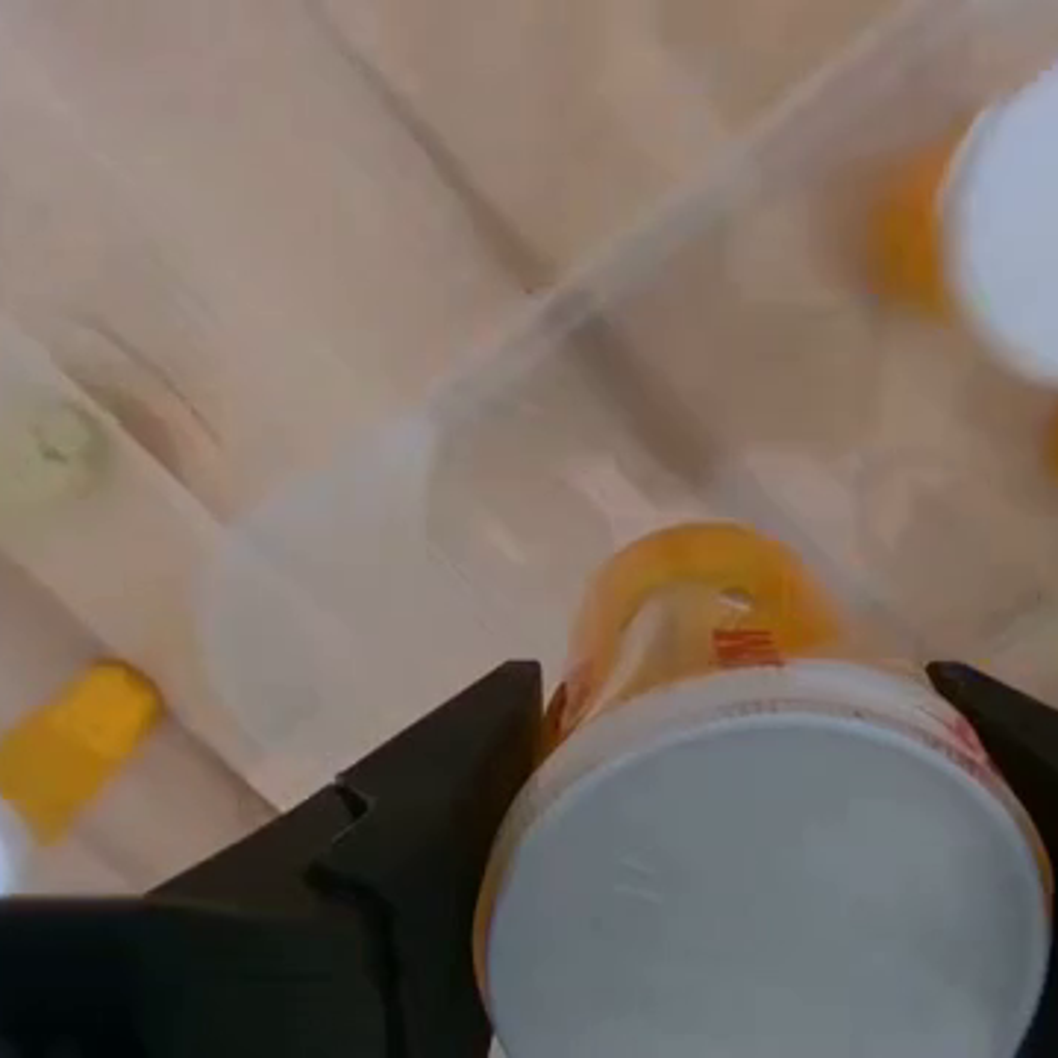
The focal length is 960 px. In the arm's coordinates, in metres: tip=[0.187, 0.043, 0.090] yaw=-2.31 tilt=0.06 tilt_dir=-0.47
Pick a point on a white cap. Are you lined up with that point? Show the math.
White cap: at (747, 880)
Spot straight below the gripper: (748, 698)
Offset right in the picture ≈ -0.003 m
Offset up in the picture ≈ 0.004 m
Picture right, in the arm's axes = (cos(yaw), sin(yaw)) = (cos(-2.31), sin(-2.31)) = (-0.674, -0.739)
Picture up, in the arm's axes = (-sin(yaw), cos(yaw)) = (0.739, -0.674)
Move = offset right × picture right + offset up × picture up = -0.003 × (-0.674, -0.739) + 0.004 × (0.739, -0.674) = (0.005, 0.000) m
New position = tip + move = (0.187, 0.043) + (0.005, 0.000) = (0.192, 0.043) m
Length of the move = √(0.005² + 0.000²) = 0.005 m
Lined up (within 0.02 m)? 0.005 < 0.02, so yes
